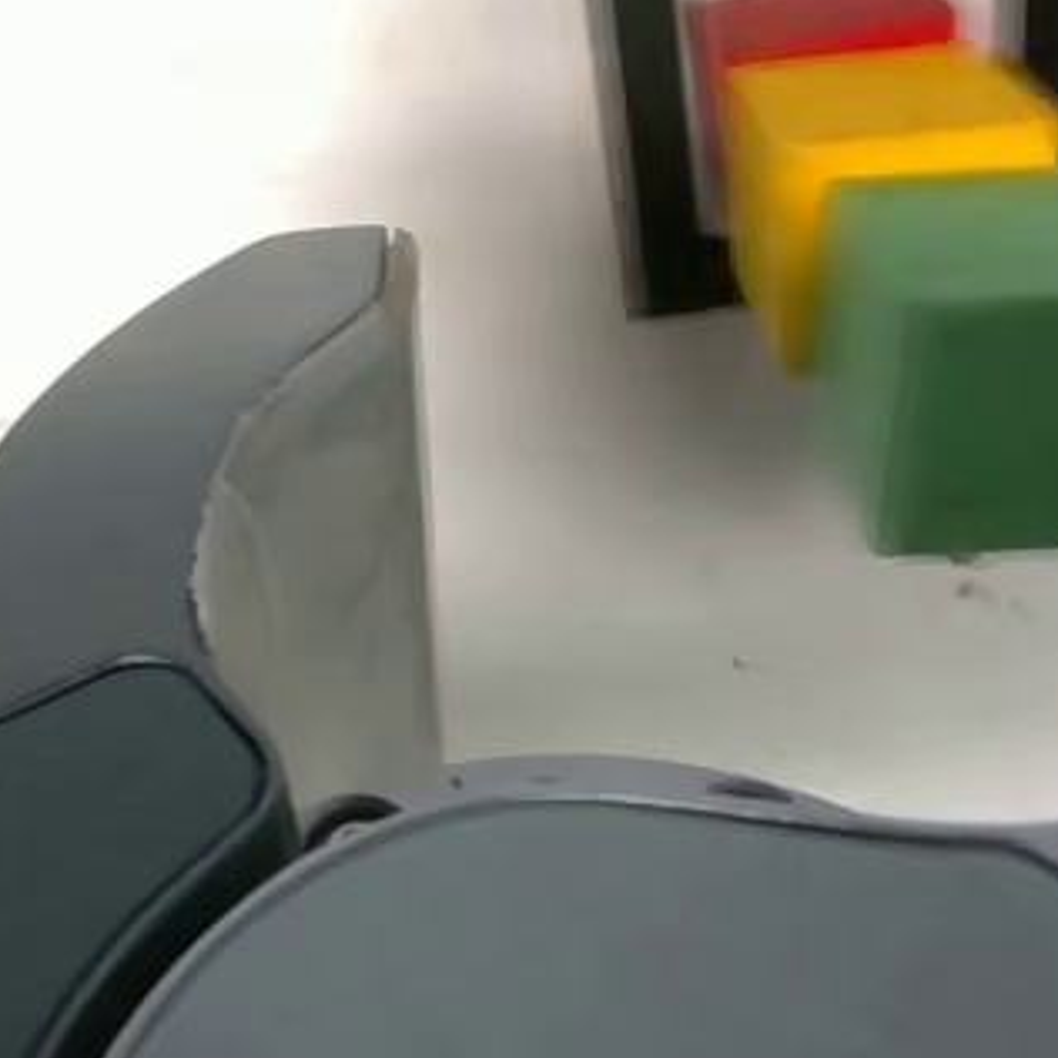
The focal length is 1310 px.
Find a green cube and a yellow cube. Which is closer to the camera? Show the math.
Green cube: pixel (1026, 326), depth ≈ 16.0 cm
Yellow cube: pixel (892, 112), depth ≈ 19.7 cm
Comparison: 16.0 < 19.7
Closer: green cube
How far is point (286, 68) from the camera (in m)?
0.268
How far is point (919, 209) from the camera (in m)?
0.179
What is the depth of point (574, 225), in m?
0.283
